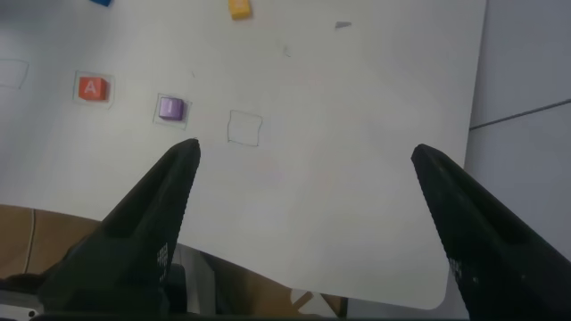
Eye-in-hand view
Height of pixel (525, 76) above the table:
0.08 m
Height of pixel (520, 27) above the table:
0.07 m
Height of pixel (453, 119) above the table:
0.00 m
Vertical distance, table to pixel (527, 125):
0.09 m
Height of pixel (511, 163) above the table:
0.06 m
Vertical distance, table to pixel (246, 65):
0.00 m
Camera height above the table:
0.44 m
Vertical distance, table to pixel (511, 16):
0.05 m
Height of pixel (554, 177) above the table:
0.13 m
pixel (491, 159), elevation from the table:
0.03 m
